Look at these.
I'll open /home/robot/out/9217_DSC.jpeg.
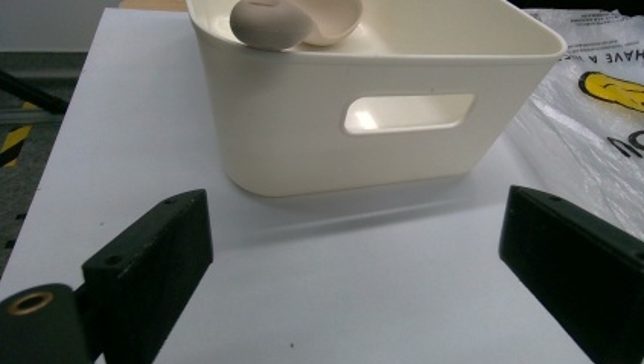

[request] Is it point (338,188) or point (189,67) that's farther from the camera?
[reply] The farther one is point (189,67).
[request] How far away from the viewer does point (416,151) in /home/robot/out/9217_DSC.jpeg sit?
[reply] Looks like 193mm.
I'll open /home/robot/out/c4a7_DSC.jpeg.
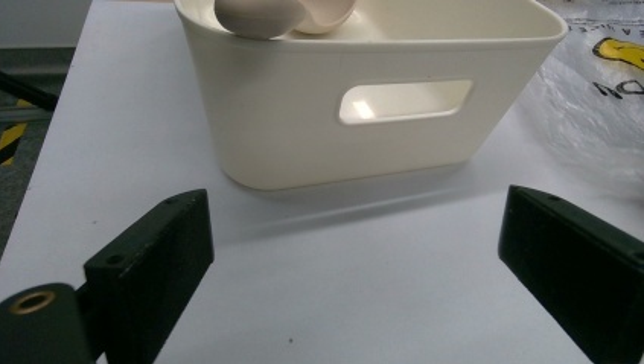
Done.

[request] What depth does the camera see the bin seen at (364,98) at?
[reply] About 272mm from the camera.
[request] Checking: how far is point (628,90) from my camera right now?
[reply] Roughly 344mm from the viewpoint.
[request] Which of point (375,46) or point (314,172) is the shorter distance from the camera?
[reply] Point (375,46) sits closer.
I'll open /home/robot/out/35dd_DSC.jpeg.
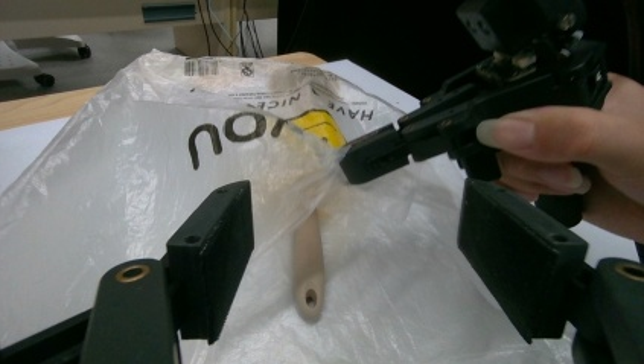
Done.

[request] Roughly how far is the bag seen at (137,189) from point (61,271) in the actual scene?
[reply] About 79mm.
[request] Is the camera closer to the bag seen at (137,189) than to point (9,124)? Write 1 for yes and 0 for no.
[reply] 1
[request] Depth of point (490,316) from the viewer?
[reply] The depth is 248mm.
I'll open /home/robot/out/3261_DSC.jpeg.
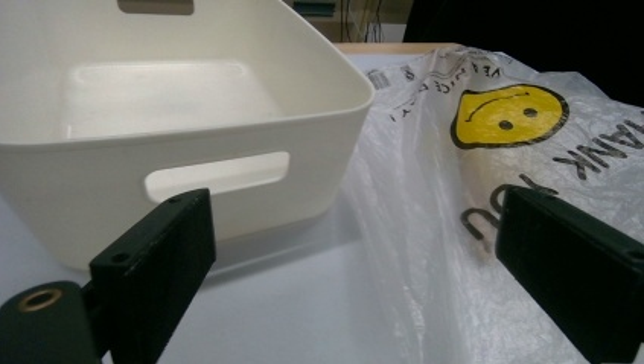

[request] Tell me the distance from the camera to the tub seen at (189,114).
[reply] I'd estimate 307mm.
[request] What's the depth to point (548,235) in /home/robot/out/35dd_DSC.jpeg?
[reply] About 70mm.
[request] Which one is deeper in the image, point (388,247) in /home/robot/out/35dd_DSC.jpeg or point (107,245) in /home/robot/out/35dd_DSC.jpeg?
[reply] Point (388,247) in /home/robot/out/35dd_DSC.jpeg is the farther one.
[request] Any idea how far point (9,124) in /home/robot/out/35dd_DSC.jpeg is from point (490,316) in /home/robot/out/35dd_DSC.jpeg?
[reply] approx 498mm
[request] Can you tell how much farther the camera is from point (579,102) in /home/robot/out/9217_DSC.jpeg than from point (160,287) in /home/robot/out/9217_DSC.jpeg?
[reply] Point (579,102) in /home/robot/out/9217_DSC.jpeg is farther by 275mm.
